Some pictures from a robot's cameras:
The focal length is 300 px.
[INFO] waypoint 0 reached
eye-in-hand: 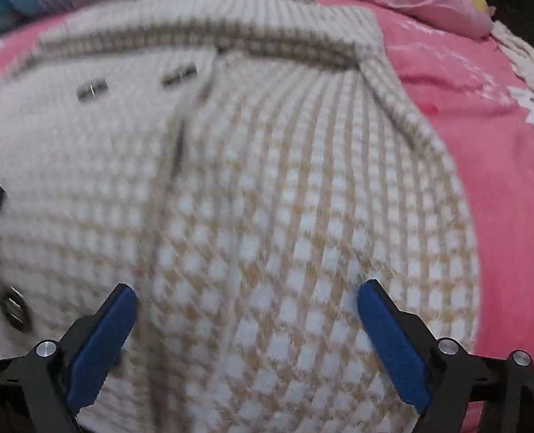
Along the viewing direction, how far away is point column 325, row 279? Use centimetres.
About 11.1 centimeters
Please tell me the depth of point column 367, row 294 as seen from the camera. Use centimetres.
About 10.5 centimeters
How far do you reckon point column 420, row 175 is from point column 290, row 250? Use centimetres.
About 9.5 centimeters
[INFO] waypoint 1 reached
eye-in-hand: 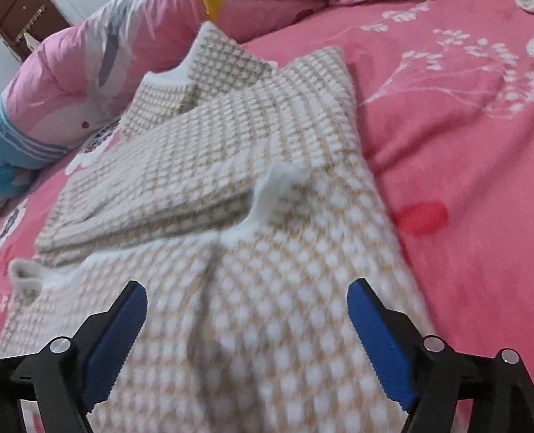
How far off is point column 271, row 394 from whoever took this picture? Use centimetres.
About 12.0 centimeters
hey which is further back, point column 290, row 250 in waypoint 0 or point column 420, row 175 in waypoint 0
Point column 420, row 175 in waypoint 0
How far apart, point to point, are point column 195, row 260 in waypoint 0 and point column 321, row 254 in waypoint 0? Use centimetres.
About 4.9 centimeters
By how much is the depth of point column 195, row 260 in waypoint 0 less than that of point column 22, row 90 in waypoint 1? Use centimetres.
38.0 centimeters
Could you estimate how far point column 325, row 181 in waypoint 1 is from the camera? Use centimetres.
About 17.4 centimeters
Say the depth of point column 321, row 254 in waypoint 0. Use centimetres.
About 11.4 centimeters
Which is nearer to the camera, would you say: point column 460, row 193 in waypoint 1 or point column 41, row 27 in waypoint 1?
Point column 460, row 193 in waypoint 1
